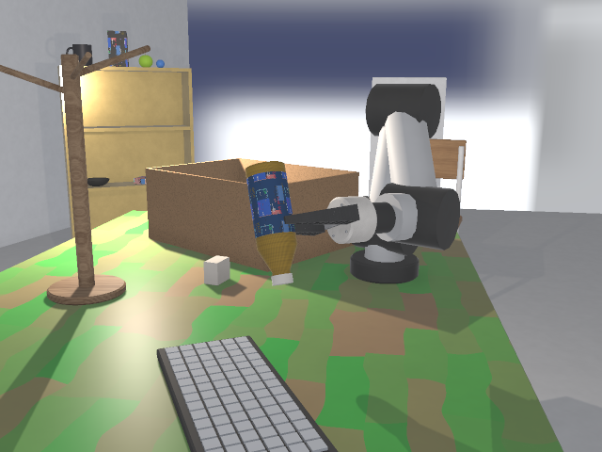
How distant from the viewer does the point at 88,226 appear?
101.8 centimetres

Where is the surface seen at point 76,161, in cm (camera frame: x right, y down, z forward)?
(-37.1, -10.7, 98.5)

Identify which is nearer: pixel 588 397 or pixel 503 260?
pixel 588 397

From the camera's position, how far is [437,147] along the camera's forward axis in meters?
3.087

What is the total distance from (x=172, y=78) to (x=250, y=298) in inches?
94.81

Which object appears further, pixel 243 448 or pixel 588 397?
pixel 588 397

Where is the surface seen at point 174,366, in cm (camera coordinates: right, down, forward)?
(-15.6, 17.4, 73.5)

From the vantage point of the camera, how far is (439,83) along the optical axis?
11.116 ft

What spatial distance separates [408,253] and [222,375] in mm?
519

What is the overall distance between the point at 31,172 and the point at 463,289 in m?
4.047

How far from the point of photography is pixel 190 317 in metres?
0.938

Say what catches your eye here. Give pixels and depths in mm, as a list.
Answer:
- bottle (272, 218): 827 mm
- block (216, 270): 1085 mm

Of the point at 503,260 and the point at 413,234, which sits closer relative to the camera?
the point at 413,234

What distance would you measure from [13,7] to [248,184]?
404.7 centimetres

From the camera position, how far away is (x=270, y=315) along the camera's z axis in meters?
0.949

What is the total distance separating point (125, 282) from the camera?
1068mm

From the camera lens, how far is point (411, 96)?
3.562 ft

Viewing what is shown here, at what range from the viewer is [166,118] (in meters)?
3.205
